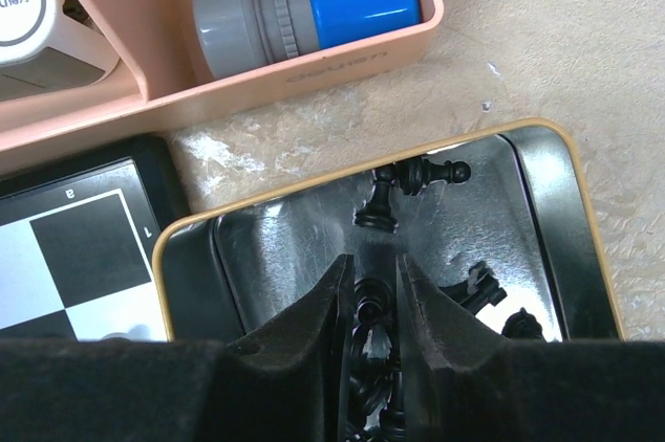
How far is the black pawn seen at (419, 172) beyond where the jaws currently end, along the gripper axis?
approx. 2.5 cm
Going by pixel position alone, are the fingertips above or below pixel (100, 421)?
above
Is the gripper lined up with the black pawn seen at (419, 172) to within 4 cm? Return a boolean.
true
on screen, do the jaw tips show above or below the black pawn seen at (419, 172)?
below
